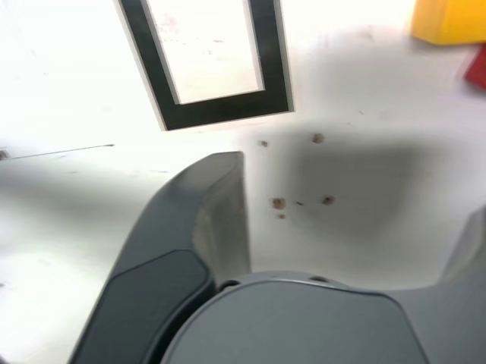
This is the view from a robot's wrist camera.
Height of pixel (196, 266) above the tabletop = 15.6 centimeters
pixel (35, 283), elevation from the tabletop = 0.0 centimeters
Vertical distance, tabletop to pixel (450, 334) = 16.9 centimeters
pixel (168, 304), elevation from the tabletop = 16.6 centimeters
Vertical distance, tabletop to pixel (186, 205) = 13.4 centimeters
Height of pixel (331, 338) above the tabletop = 17.2 centimeters
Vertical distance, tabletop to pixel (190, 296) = 16.4 centimeters
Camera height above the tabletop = 20.1 centimeters
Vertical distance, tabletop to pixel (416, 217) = 0.0 centimeters
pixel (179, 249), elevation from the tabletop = 15.1 centimeters
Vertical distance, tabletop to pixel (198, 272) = 15.8 centimeters
